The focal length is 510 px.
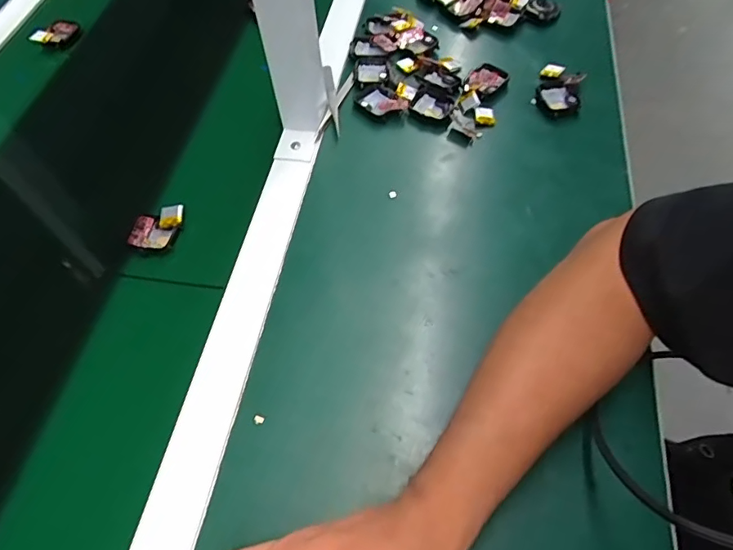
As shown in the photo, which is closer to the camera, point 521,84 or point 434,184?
point 434,184

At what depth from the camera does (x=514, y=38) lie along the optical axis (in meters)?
0.564

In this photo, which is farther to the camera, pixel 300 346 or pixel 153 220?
pixel 153 220

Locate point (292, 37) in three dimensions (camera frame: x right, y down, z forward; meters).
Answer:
(-0.065, -0.208, 0.434)

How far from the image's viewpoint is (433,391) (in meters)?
0.374

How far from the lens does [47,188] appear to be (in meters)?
0.710

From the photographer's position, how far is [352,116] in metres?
0.513

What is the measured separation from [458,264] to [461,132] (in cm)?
15.6

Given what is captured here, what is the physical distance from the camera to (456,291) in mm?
414

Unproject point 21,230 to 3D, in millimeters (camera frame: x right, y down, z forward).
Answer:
(-582, -75, 846)

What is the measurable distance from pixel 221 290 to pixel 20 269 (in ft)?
2.093

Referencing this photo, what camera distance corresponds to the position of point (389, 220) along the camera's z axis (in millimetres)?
458

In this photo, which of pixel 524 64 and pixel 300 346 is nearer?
pixel 300 346

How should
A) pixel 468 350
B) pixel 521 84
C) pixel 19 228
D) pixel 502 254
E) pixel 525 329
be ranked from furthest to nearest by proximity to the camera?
pixel 19 228, pixel 521 84, pixel 502 254, pixel 468 350, pixel 525 329

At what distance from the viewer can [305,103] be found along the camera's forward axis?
49.6 cm

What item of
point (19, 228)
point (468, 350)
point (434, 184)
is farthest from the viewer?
point (19, 228)

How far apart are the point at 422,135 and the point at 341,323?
0.221 meters

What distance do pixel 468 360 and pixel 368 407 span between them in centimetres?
8.2

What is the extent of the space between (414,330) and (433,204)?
0.125 metres

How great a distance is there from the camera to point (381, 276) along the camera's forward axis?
1.392 feet

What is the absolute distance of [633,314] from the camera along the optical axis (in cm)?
32.5

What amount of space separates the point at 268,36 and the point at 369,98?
13.1 centimetres

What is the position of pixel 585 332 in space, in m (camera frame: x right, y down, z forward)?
(0.137, 0.036, 0.319)
